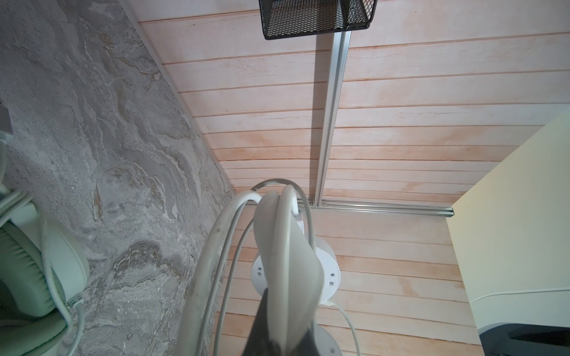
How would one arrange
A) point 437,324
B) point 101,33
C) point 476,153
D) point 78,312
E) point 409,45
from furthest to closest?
point 437,324
point 476,153
point 409,45
point 101,33
point 78,312

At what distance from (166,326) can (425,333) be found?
0.84 m

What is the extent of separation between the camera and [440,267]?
0.79 m

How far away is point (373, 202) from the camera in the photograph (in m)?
0.91

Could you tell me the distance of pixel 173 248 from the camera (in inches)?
19.19

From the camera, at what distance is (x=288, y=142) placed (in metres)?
0.66

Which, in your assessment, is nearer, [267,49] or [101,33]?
[101,33]

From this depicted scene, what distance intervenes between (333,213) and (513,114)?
0.62 meters

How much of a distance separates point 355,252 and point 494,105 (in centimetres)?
61.4

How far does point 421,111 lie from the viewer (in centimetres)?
52.2

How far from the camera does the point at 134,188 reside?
371 mm

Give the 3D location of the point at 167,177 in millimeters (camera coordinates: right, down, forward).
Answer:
(-255, -13, 459)

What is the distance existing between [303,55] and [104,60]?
1.160 ft

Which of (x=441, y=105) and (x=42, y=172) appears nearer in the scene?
(x=42, y=172)

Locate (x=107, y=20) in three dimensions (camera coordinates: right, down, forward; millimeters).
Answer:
(-268, -239, 313)

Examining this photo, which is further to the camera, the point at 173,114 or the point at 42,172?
the point at 173,114

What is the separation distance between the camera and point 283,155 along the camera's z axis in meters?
0.71

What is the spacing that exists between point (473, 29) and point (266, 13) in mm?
401

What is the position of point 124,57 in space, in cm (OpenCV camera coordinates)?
(-26.5, -20.3, 34.1)

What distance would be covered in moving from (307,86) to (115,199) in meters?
0.45

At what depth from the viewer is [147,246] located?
0.41 metres

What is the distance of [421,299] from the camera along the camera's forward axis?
0.75 metres

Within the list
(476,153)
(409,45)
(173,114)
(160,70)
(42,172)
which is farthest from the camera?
(476,153)
